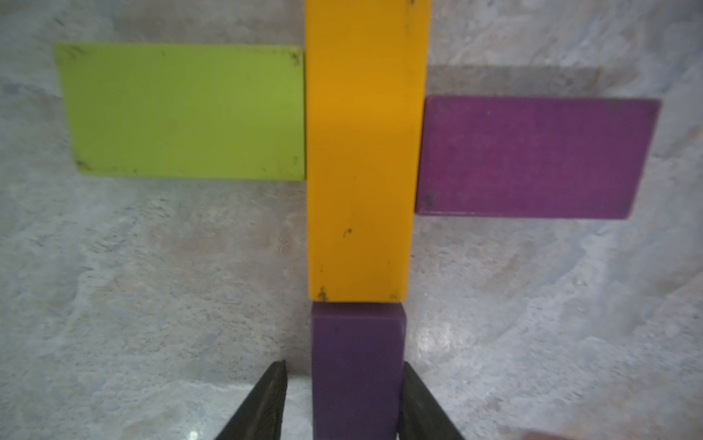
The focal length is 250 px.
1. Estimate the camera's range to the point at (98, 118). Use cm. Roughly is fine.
About 6 cm from the camera.
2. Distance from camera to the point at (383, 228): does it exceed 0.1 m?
No.
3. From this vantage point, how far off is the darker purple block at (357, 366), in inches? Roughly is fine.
Its depth is about 3 in.
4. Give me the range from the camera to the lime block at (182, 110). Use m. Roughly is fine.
Its depth is about 0.06 m.
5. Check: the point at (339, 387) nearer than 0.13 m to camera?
Yes.
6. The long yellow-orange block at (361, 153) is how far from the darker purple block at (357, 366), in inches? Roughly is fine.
Approximately 2 in.
